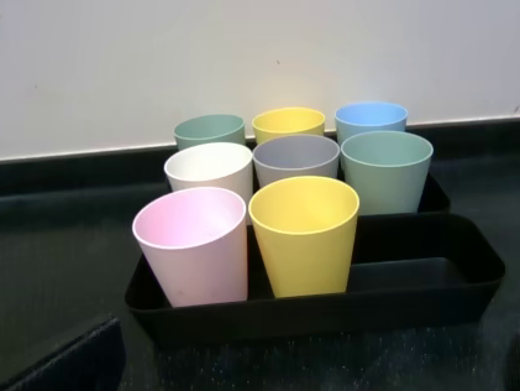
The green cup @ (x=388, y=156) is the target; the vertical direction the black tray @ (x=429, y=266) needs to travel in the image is up.
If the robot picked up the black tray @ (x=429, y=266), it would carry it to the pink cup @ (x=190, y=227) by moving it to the left in the frame.
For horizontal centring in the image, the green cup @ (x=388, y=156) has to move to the left.
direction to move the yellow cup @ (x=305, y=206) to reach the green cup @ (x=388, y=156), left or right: right
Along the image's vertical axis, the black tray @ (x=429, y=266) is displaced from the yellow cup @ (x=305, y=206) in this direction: down.
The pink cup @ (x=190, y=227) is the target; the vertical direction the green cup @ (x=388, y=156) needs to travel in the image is down.
